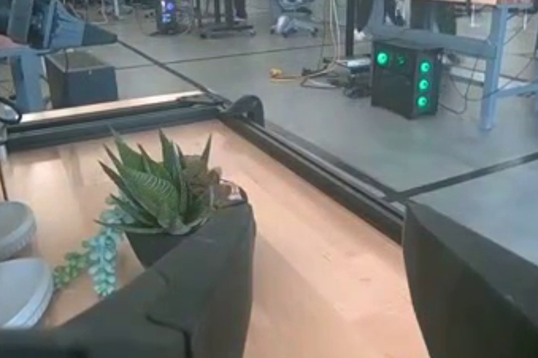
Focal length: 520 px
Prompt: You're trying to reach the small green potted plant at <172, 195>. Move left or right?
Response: Pretty sure it's left.

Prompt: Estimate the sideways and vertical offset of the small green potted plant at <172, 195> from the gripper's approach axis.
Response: Shift 88 mm to the left and 102 mm down.

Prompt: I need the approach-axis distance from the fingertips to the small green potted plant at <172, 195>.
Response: Still 238 mm.

